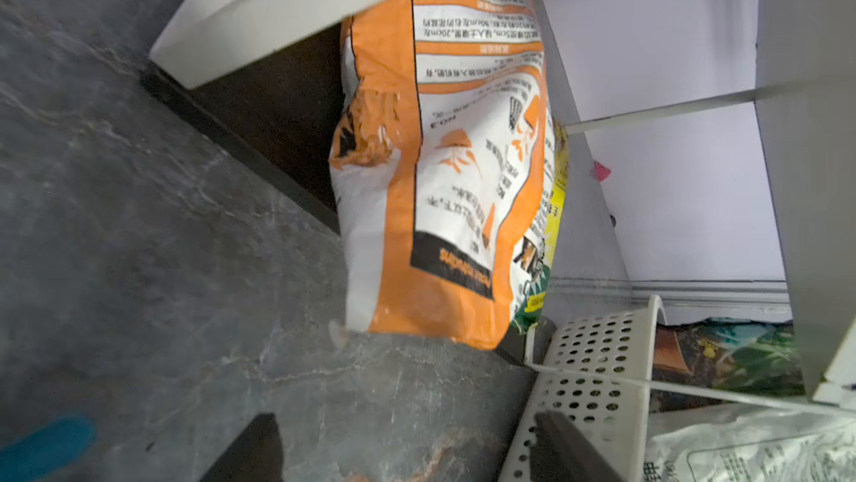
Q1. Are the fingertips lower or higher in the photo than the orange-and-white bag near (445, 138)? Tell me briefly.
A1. The fingertips are lower in the photo.

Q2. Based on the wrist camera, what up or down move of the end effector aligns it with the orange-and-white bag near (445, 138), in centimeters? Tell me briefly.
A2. It's 4.9 centimeters up.

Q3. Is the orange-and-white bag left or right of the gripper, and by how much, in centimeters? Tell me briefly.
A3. Probably 1.2 centimeters to the right.

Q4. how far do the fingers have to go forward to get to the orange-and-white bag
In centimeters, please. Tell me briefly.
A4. Something like 5.3 centimeters.

